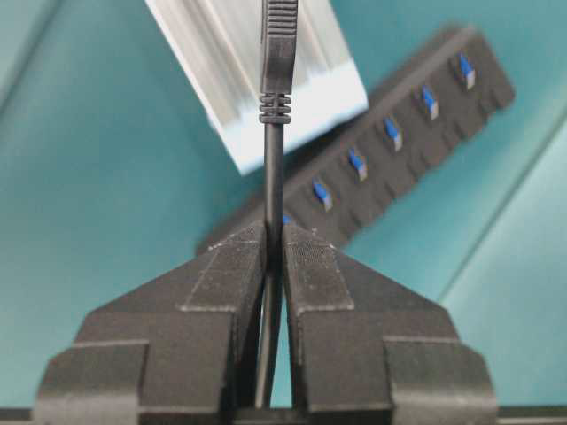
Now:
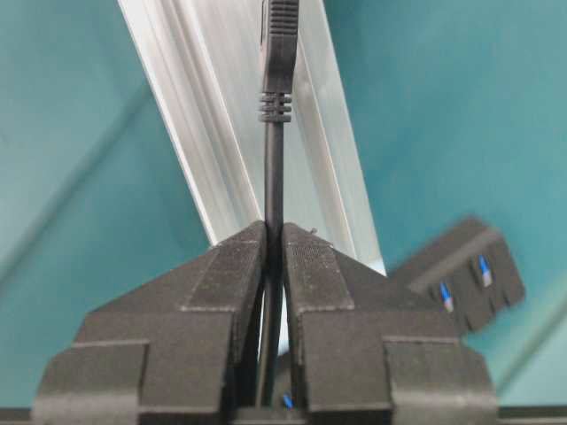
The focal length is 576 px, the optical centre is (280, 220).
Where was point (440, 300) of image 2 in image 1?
[425, 109]
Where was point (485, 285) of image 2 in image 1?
[470, 87]
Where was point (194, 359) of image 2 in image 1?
on the gripper
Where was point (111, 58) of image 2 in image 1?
out of view
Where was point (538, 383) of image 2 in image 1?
[547, 198]
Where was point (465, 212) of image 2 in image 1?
[444, 18]
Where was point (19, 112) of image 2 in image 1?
out of view
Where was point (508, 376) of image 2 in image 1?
[515, 193]
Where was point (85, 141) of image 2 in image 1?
out of view
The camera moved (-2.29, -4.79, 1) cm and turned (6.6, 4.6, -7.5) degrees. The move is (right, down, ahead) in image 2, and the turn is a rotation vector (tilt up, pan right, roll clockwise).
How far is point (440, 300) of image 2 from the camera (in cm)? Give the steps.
Match in image 1: (425, 109)
Lens distortion: small
Without the rotation = (425, 109) rotated by (-6.6, -4.6, 7.5) degrees = (384, 194)
Disparity in y = 194 - 300 = -106 px
Pixels from centre = 194 - 220 = -26 px
Depth = (focal length · move down - pixels from centre · move ahead) / disparity = (576 · (-4.79) - (-26) · 1) / (-106) = (-2759.04 - (-26)) / (-106) = -2733.04 / (-106) = 25.8 cm
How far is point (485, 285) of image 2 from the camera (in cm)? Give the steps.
Match in image 1: (470, 87)
Lens distortion: small
Without the rotation = (470, 87) rotated by (-6.6, -4.6, 7.5) degrees = (428, 179)
Disparity in y = 179 - 285 = -106 px
Pixels from centre = 179 - 220 = -41 px
Depth = (focal length · move down - pixels from centre · move ahead) / disparity = (576 · (-4.79) - (-41) · 1) / (-106) = (-2759.04 - (-41)) / (-106) = -2718.04 / (-106) = 25.6 cm
